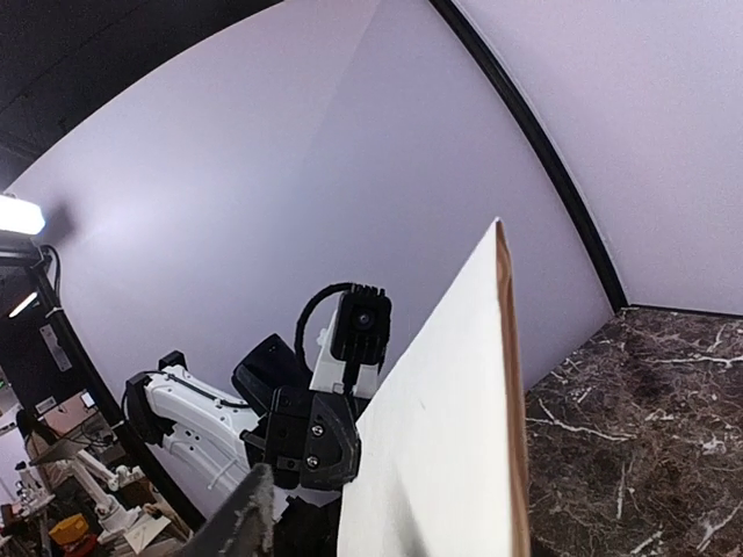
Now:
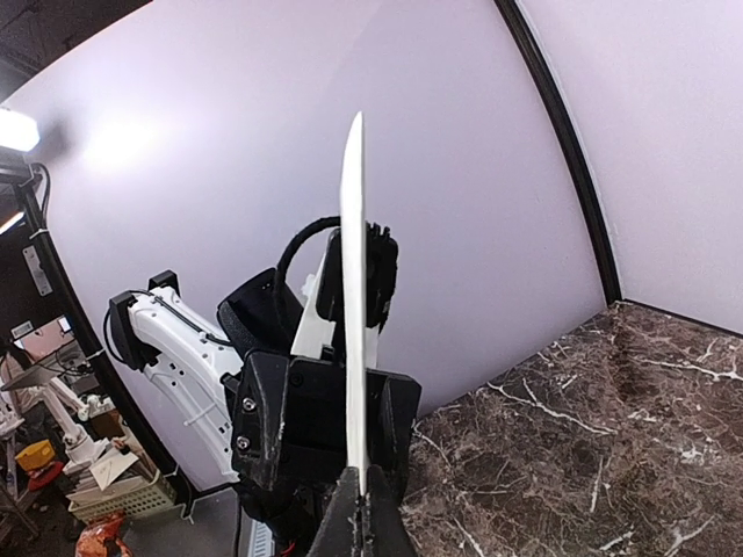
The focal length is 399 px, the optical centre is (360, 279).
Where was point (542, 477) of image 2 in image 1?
[567, 492]
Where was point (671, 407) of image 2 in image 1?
[687, 402]
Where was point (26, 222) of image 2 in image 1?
[40, 301]
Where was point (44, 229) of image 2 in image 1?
[59, 307]
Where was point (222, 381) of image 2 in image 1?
[241, 437]
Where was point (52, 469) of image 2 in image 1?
[87, 542]
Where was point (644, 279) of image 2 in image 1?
[646, 282]
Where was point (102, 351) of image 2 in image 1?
[126, 420]
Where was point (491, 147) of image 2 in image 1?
[476, 180]
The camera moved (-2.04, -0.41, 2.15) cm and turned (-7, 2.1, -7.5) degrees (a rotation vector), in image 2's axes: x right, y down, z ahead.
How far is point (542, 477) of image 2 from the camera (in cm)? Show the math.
Same point in image 1: (567, 492)
Lens distortion: too large to triangulate
Estimated depth ≈ 43.4 cm
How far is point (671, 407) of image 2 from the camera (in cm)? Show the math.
Same point in image 1: (687, 402)
Lens distortion: too large to triangulate
Estimated depth ≈ 40.9 cm
